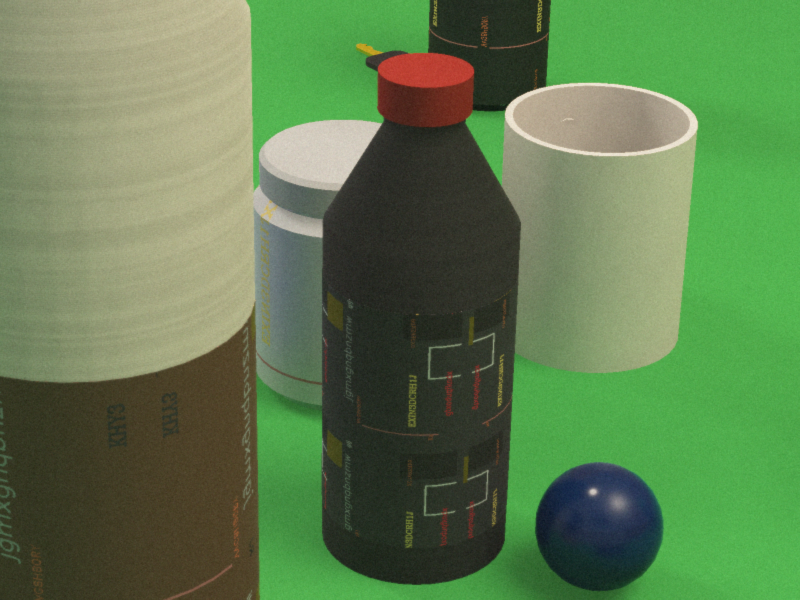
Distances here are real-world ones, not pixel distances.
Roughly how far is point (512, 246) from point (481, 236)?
0.015 m

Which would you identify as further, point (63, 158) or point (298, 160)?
point (298, 160)

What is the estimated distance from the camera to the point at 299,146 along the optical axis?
30.43 inches

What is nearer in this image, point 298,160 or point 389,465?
point 389,465

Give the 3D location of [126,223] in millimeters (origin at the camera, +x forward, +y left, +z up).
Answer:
(479, 64, 18)

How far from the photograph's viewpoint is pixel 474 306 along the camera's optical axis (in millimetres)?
646

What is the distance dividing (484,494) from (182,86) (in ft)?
0.828

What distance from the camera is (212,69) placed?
0.479 metres

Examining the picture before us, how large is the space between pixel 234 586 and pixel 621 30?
2.269 ft

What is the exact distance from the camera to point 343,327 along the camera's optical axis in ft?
2.155

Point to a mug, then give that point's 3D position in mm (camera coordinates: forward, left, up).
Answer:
[599,223], at (790, -77, 30)

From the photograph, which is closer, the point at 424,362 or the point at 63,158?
the point at 63,158

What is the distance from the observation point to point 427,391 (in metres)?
0.655

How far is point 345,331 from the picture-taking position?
656 mm

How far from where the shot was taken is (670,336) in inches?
32.79

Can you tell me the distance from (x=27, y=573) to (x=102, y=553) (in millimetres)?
21

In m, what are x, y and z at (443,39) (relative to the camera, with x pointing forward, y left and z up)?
(1.053, -0.022, 0.134)

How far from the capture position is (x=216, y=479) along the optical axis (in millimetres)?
528

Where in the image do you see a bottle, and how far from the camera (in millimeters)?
[418, 338], 646 millimeters
